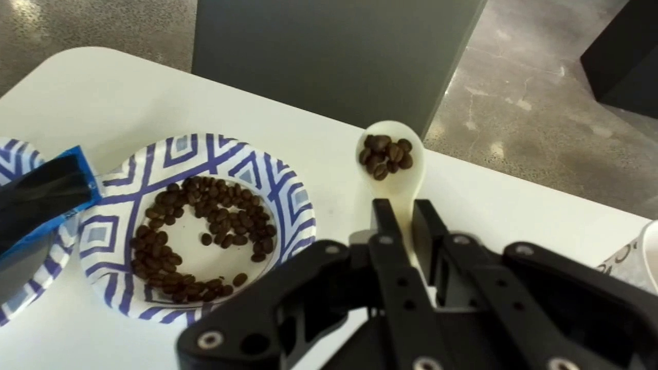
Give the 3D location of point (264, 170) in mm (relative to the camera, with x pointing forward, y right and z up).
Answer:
(296, -53, 13)

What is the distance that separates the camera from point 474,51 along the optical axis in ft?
6.538

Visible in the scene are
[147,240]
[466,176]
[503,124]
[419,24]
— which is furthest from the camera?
[503,124]

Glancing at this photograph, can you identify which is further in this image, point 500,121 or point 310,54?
point 500,121

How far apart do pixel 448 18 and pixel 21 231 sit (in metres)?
0.518

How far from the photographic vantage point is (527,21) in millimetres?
2332

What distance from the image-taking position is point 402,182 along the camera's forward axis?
7.54 inches

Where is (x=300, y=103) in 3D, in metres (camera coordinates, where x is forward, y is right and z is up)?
(0.632, -0.052, 0.140)

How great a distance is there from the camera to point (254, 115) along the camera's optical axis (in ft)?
1.185

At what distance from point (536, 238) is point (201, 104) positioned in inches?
13.32

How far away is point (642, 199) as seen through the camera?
63.76 inches

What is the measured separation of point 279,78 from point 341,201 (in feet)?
1.156

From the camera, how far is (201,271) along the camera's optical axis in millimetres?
266

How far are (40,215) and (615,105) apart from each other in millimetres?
2439

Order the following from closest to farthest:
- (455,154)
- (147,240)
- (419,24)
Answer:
(147,240), (419,24), (455,154)

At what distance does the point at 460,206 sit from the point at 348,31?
1.068 ft

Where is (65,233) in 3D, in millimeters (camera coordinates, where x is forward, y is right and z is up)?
(229, -161, -28)

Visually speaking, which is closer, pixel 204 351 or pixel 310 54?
pixel 204 351

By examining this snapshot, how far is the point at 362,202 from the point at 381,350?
0.826 ft

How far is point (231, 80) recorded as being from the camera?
24.79 inches

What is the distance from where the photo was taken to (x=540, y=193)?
38.8 cm

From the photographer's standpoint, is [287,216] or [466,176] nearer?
[287,216]

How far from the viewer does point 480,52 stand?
6.588ft
